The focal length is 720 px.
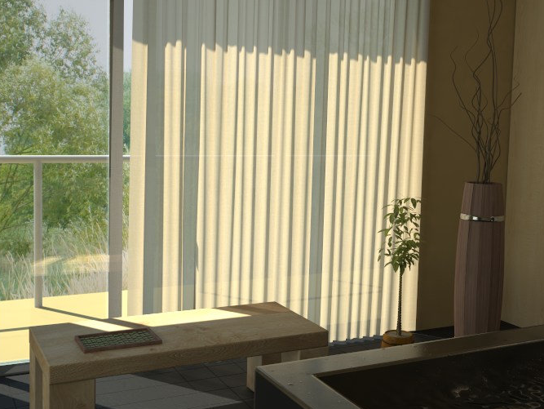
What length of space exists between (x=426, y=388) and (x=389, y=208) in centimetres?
258

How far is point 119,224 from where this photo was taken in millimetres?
3719

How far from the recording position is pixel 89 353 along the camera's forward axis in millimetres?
2690

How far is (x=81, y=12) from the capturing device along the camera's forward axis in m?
3.52

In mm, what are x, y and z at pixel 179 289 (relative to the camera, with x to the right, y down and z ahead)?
(-468, 427, 3682)

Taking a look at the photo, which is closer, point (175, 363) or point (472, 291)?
point (175, 363)

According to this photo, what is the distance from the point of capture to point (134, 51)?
3.45m

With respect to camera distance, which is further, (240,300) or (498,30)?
(498,30)

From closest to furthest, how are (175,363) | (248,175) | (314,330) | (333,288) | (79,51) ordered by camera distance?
(175,363) → (314,330) → (79,51) → (248,175) → (333,288)

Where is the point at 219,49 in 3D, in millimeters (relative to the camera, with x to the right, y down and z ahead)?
(-263, -782, 3630)

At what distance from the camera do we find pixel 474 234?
3571 millimetres

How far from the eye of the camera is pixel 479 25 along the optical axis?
4.36 metres

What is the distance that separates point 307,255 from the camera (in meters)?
3.97

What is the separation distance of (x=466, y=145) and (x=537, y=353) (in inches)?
110

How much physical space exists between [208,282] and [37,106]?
121 centimetres

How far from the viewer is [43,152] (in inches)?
139

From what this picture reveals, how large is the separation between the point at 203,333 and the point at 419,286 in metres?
1.86

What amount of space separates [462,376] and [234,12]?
247cm

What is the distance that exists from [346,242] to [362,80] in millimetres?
914

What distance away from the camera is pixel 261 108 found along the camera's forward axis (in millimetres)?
3754

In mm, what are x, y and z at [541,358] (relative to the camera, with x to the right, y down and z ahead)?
(671, 383, 1794)

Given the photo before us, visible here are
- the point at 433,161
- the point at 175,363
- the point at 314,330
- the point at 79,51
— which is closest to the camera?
the point at 175,363

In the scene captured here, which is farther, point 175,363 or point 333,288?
point 333,288
